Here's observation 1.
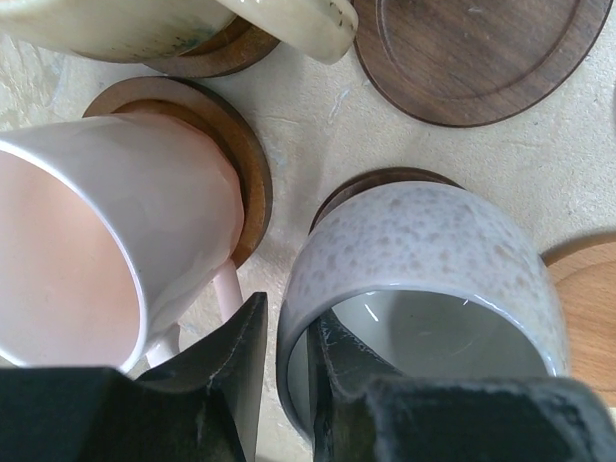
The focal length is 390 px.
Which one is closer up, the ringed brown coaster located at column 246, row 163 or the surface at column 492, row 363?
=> the surface at column 492, row 363
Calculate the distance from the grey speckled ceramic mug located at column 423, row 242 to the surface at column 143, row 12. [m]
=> 0.094 metres
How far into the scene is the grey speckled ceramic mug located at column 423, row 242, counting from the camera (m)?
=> 0.104 metres
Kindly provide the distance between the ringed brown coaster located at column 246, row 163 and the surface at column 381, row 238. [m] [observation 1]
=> 0.094 metres
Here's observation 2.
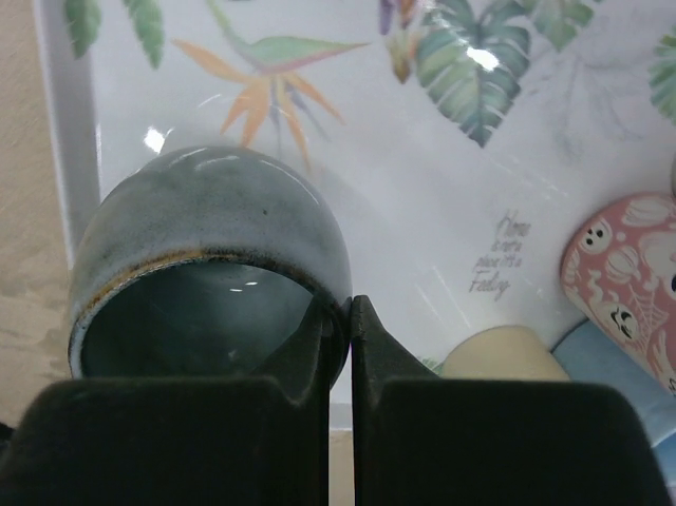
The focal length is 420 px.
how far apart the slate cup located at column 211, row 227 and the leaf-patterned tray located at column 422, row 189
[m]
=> 0.138 metres
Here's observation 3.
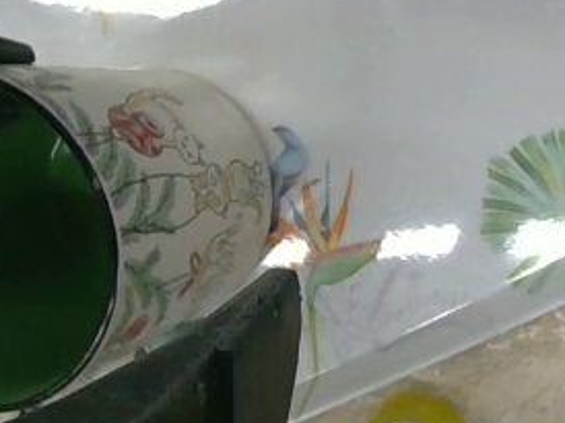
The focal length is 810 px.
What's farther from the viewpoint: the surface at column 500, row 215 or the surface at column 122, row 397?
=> the surface at column 500, row 215
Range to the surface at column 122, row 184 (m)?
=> 0.246 metres
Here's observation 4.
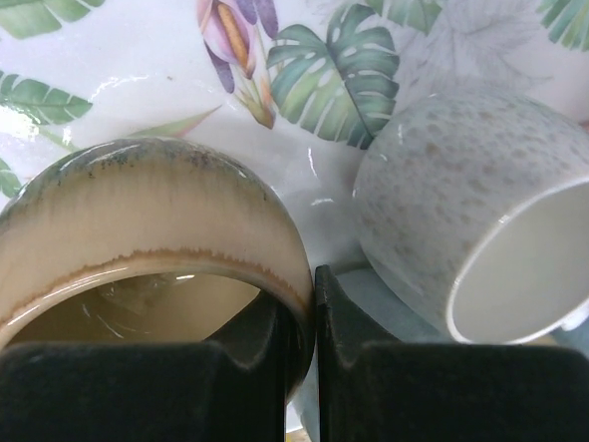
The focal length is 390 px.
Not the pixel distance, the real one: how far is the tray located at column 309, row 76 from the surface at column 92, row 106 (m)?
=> 0.085 metres
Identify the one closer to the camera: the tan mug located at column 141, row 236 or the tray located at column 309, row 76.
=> the tan mug
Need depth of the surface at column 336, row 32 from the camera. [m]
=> 0.157 metres
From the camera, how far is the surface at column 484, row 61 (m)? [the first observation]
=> 0.147 metres
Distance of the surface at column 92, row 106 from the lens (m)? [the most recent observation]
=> 0.150 metres
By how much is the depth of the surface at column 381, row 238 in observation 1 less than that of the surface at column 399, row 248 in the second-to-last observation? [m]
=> 0.221 metres
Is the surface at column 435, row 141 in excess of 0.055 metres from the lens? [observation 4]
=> yes
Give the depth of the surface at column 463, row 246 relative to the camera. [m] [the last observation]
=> 0.118 metres
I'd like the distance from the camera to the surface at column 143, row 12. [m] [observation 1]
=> 0.099 metres
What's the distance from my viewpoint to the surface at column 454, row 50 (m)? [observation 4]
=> 0.173 metres
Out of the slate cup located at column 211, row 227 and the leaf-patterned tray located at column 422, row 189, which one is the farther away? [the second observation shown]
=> the leaf-patterned tray
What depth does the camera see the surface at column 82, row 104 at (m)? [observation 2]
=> 0.171 metres
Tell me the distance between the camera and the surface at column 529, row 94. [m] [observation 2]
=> 0.204 metres
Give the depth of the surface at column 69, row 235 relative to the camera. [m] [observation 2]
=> 0.188 metres
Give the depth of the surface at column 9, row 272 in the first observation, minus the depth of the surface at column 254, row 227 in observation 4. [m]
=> 0.049 metres
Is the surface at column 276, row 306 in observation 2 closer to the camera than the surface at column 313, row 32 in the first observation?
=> no
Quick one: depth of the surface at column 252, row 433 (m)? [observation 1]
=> 0.114 metres
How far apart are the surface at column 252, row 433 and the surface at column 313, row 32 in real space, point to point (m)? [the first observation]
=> 0.111 metres
